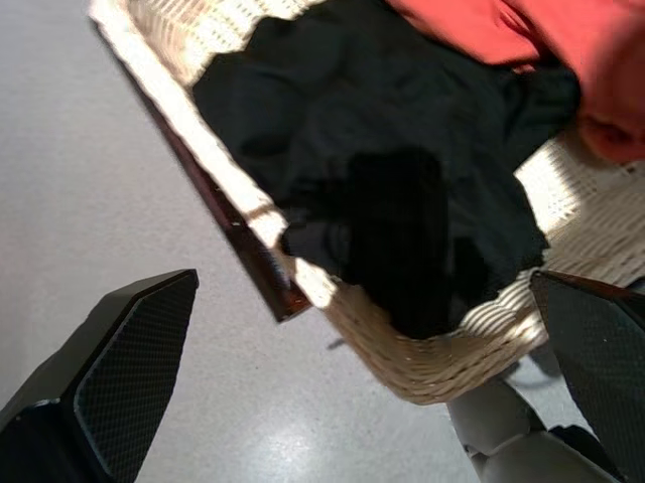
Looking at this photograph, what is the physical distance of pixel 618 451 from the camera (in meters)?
0.08

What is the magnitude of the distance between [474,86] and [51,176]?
724mm

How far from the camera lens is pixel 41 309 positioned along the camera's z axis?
70.8cm

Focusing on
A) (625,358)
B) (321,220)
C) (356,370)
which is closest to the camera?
(625,358)

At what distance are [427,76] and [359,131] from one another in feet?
0.18

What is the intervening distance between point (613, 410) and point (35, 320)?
861 millimetres

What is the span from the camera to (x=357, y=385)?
61.2 centimetres

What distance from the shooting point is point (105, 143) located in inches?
26.34

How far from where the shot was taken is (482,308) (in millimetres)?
250

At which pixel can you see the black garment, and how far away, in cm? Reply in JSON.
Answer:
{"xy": [394, 230], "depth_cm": 22.0}

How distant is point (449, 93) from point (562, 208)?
0.11 metres

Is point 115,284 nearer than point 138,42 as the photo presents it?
No

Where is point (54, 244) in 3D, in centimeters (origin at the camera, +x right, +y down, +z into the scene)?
(-46.9, -0.1, 69.6)

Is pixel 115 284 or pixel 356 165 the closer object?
pixel 356 165

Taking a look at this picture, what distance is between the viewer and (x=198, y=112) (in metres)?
0.23

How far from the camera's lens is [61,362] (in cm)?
6.9

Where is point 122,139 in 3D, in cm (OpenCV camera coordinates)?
(-33.2, -17.8, 66.2)

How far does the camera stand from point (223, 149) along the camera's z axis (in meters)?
0.23
